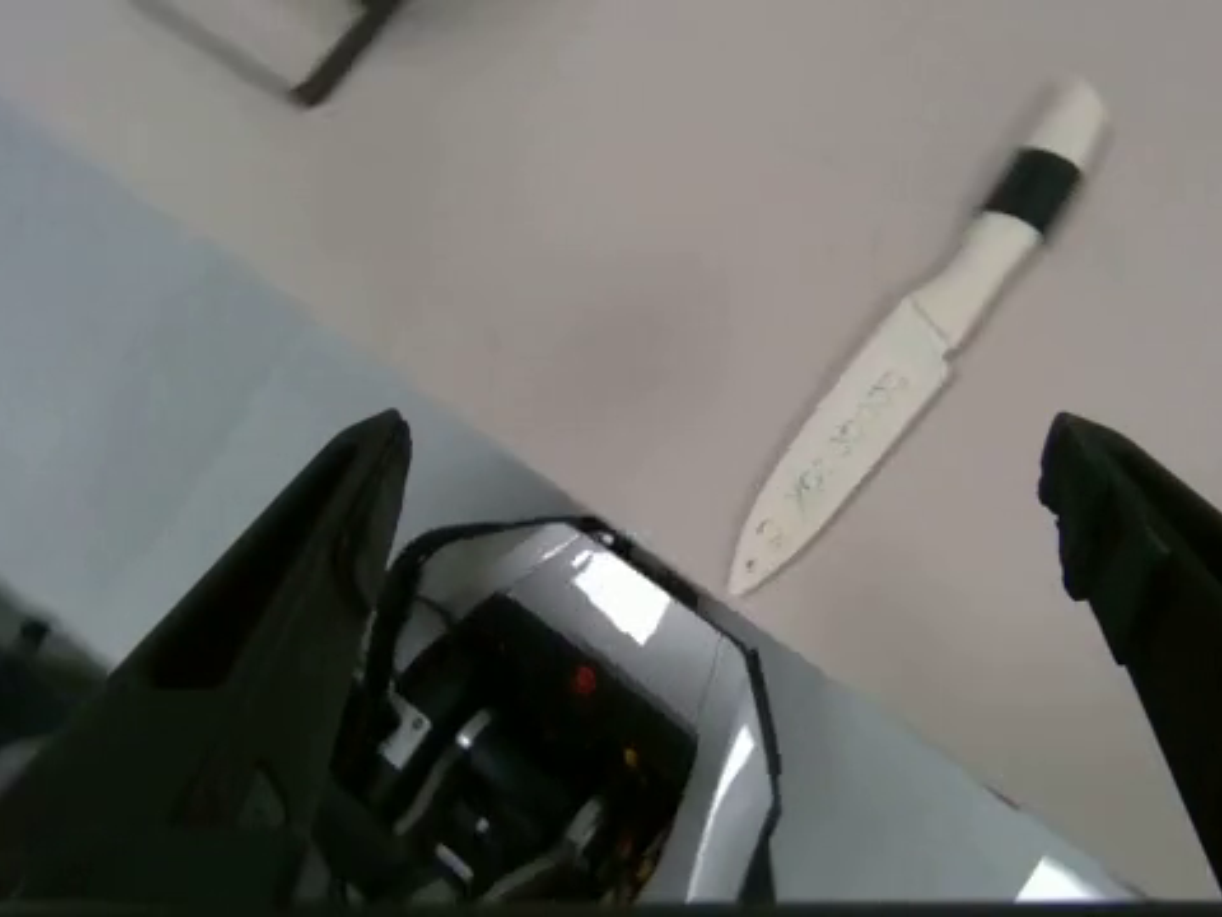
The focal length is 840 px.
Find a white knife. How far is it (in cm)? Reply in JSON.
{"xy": [899, 370], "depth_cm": 26.4}
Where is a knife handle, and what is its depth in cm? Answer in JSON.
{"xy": [1024, 205], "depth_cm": 26.3}
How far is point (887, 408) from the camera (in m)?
0.263
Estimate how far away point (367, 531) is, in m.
0.108
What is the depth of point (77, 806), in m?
0.067
